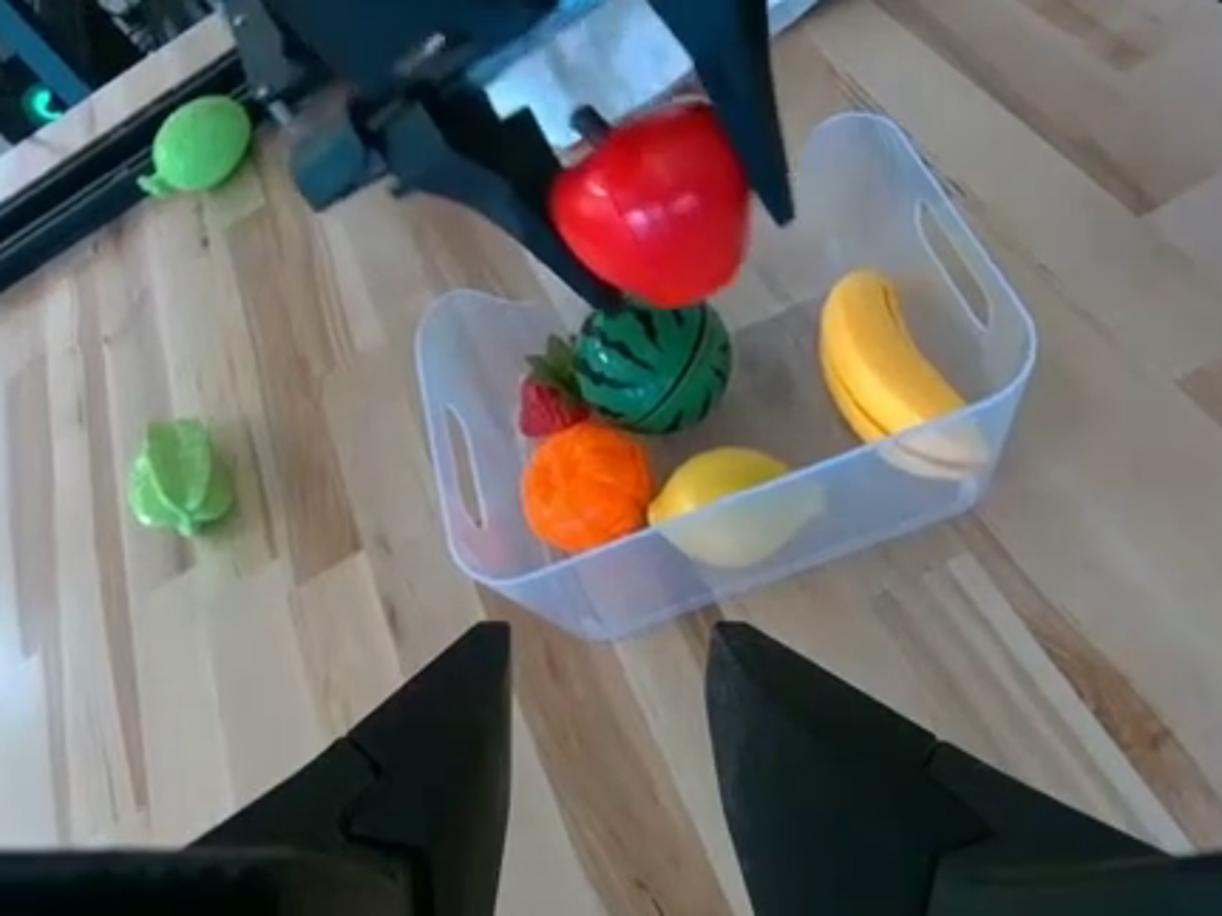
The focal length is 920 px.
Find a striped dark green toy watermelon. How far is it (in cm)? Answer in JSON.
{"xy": [650, 364], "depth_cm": 34.2}
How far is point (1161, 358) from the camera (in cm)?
32.9
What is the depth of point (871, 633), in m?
0.324
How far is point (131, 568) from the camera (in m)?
0.479
